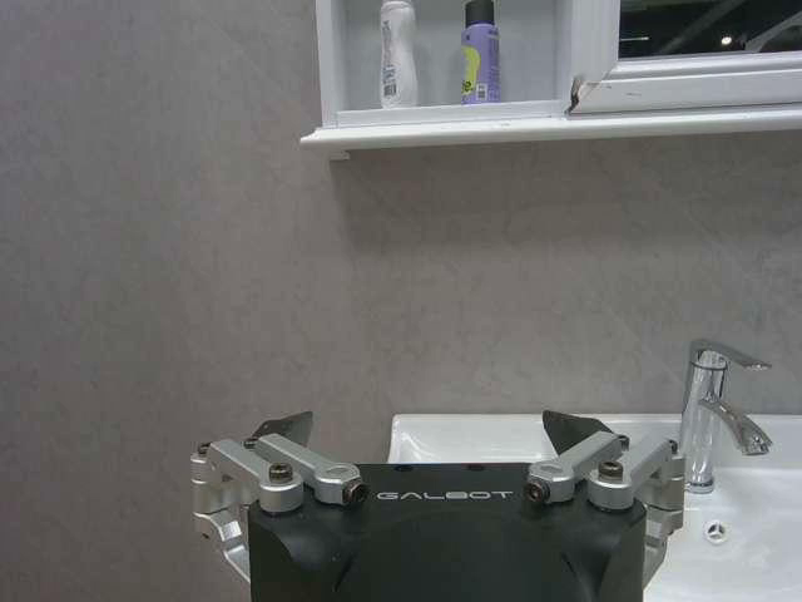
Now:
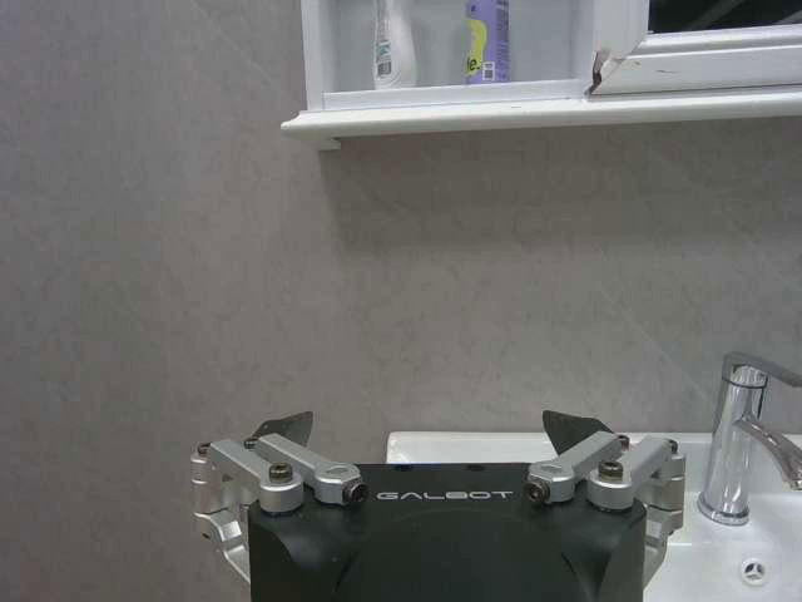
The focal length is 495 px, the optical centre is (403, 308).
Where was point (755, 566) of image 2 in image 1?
[716, 527]
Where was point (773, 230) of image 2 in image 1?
[735, 231]
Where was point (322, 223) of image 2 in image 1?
[333, 226]
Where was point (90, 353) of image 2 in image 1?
[120, 344]
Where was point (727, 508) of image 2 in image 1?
[695, 479]
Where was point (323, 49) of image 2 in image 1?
[337, 72]
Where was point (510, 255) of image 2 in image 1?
[502, 254]
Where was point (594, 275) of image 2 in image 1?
[577, 272]
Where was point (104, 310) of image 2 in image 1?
[133, 304]
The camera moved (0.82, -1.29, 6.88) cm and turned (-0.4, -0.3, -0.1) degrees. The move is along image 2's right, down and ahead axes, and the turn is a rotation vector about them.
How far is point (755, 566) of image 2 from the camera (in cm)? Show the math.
Match in image 1: (716, 527)
Lens distortion: small
With the camera's turn undone = (716, 527) rotated by (0.4, 0.3, 0.1) degrees = (718, 524)
Parallax in y = 524 - 566 = -42 px
Pixels from centre = 524 - 308 = 216 px
Depth = (focal length * move down - pixels from centre * move ahead) / parallax = (495 * (-1.29) - 216 * 6.88) / (-42) = (-638.55 - 1486.08) / (-42) = -2124.63 / (-42) = 50.6 cm
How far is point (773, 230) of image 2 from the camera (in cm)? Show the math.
Match in image 1: (735, 231)
Lens distortion: small
With the camera's turn undone = (735, 231) rotated by (0.4, 0.3, 0.1) degrees = (739, 228)
Parallax in x = 739 - 773 = -34 px
Pixels from centre = 739 - 403 = 336 px
Depth = (focal length * move right - pixels from centre * move ahead) / parallax = (495 * 0.82 - 336 * 6.88) / (-34) = (405.9 - 2311.68) / (-34) = -1905.78 / (-34) = 56.1 cm
